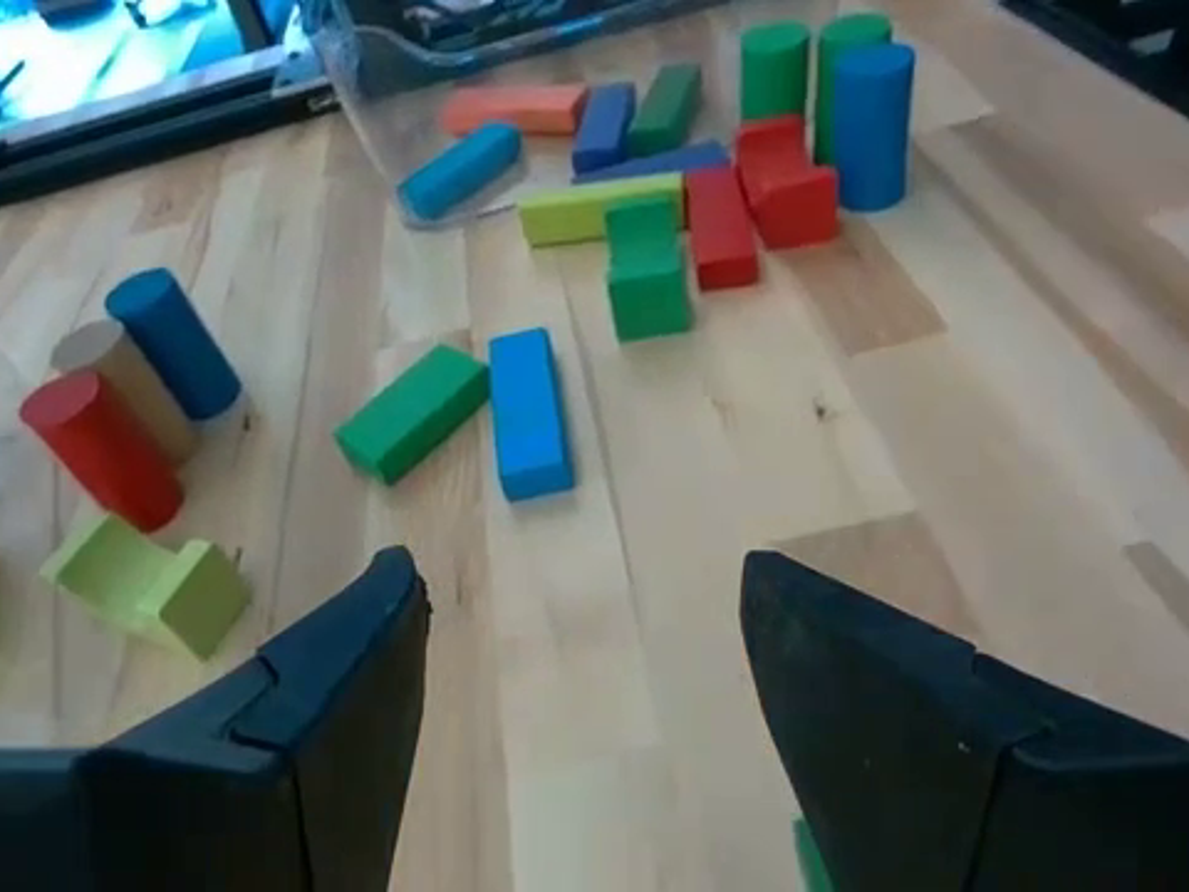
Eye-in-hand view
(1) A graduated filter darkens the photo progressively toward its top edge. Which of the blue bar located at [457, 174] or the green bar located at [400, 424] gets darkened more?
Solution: The blue bar
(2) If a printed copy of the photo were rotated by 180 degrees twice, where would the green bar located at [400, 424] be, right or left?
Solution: Left
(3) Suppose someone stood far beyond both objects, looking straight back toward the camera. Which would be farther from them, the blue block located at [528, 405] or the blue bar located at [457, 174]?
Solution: The blue block
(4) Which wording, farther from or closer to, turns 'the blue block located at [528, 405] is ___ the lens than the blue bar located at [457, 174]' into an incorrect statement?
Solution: Farther from
